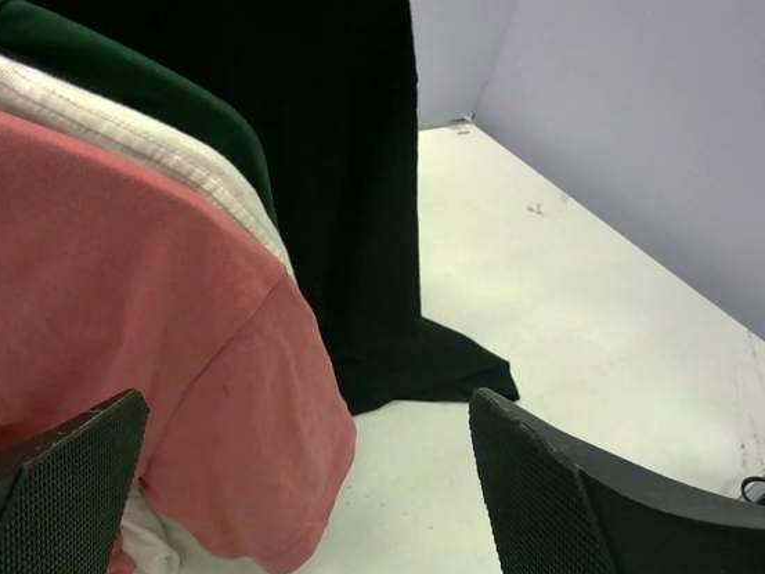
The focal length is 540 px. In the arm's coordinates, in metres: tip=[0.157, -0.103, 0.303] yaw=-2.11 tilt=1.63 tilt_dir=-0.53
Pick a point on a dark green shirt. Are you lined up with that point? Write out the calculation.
Dark green shirt: at (38, 38)
Going straight down, the gripper lands: below the picture
Offset right in the picture ≈ -0.120 m
Offset up in the picture ≈ 0.157 m
Picture right, in the arm's axes = (cos(yaw), sin(yaw)) = (cos(-2.11), sin(-2.11)) = (-0.513, -0.858)
Picture up, in the arm's axes = (-sin(yaw), cos(yaw)) = (0.858, -0.513)
Move = offset right × picture right + offset up × picture up = -0.120 × (-0.513, -0.858) + 0.157 × (0.858, -0.513) = (0.196, 0.022) m
Target = tip + move = (0.157, -0.103) + (0.196, 0.022) = (0.353, -0.081) m
Length of the move = √(0.196² + 0.022²) = 0.197 m
Lined up (within 0.02 m)? 0.197 ≥ 0.02, so no
